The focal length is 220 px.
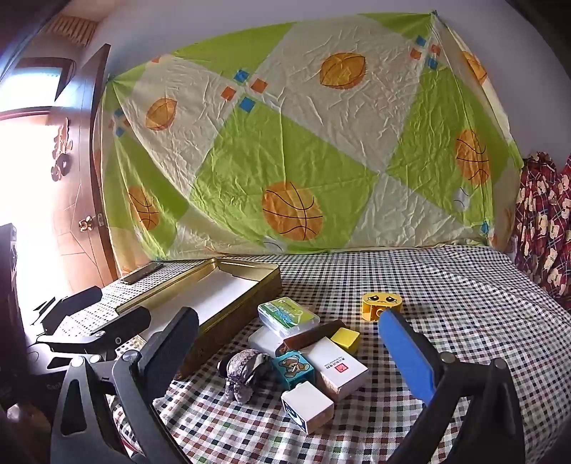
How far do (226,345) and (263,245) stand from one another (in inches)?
14.62

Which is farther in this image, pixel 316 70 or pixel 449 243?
pixel 449 243

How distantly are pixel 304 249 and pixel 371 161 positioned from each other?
0.956 ft

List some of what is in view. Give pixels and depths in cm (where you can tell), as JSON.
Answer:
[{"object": "open gold tin", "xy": [250, 282]}, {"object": "yellow face block", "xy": [381, 305]}, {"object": "white cube", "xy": [307, 405], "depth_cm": 15.1}, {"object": "blue bear cube", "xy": [293, 369], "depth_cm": 19.6}, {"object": "green label", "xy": [287, 316], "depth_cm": 26.8}, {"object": "red stamp", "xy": [339, 368], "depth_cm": 19.4}]

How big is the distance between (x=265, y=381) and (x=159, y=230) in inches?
24.58

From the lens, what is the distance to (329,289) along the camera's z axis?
16.19 inches

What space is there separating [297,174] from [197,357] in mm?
451

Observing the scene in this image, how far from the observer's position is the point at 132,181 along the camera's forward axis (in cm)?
59.9

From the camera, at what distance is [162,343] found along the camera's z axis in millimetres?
73

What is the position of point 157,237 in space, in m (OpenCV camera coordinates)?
(-0.442, -0.027, 0.647)

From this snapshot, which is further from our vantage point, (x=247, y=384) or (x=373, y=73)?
(x=373, y=73)

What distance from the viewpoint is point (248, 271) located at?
0.47 meters

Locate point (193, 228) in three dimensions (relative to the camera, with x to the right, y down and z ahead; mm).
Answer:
(-296, -53, 639)

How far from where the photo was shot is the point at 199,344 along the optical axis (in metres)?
0.24

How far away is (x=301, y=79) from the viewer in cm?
44.8

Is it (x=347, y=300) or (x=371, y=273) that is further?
(x=371, y=273)

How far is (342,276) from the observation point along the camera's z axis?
18.08 inches

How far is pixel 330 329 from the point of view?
260 mm
